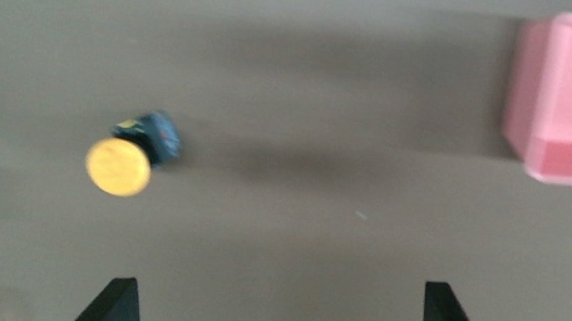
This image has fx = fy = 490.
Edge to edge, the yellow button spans 41 mm.
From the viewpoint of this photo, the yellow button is 311 mm away.
